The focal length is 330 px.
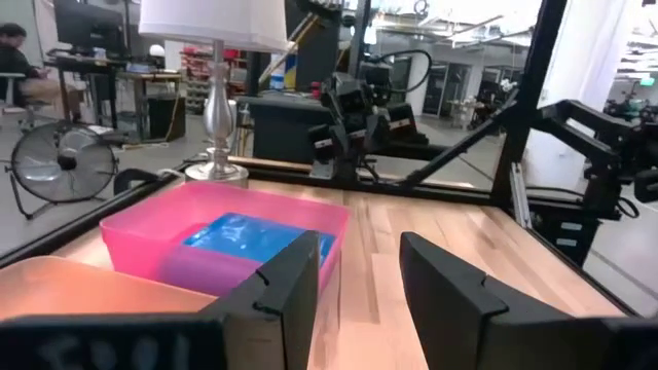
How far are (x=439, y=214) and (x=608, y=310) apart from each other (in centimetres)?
25.1

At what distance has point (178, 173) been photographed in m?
0.59

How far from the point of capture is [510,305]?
61 mm

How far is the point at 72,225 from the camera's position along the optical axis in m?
0.40

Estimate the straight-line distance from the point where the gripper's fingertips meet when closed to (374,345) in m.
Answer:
0.22

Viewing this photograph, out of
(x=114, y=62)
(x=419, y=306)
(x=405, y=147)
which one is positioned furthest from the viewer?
(x=114, y=62)

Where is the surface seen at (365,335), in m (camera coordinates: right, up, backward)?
(0.031, -0.134, -0.302)

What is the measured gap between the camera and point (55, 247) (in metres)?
0.37

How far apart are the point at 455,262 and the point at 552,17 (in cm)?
65.5

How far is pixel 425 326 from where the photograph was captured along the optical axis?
8.5cm

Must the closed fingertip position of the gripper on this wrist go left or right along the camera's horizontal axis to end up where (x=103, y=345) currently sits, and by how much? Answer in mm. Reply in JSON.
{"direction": "left", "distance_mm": 35}

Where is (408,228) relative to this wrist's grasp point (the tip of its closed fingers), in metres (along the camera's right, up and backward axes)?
(0.106, -0.041, -0.393)

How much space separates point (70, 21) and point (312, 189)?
10.830ft

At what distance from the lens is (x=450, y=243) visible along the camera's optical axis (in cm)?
47.4

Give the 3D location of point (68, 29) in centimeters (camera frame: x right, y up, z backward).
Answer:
(-217.9, 132.0, -272.3)

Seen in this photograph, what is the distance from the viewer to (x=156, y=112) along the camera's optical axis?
3.24m

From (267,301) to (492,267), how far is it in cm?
43.0

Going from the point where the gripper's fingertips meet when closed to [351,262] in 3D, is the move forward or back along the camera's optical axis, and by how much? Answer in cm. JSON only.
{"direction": "forward", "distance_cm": 29.8}

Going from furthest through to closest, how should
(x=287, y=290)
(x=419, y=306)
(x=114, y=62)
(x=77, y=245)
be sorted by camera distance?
(x=114, y=62)
(x=77, y=245)
(x=419, y=306)
(x=287, y=290)

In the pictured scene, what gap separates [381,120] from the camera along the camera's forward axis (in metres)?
0.55

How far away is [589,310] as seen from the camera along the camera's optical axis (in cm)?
36.2

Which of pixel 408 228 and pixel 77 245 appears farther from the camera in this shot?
pixel 408 228

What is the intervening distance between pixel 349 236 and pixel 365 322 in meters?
0.16

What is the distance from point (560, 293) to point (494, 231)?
143 millimetres

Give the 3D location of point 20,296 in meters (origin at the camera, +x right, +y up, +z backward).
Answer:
(-0.263, -0.091, -0.278)

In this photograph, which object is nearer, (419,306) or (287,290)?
(287,290)

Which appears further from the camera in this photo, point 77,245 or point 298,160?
point 298,160
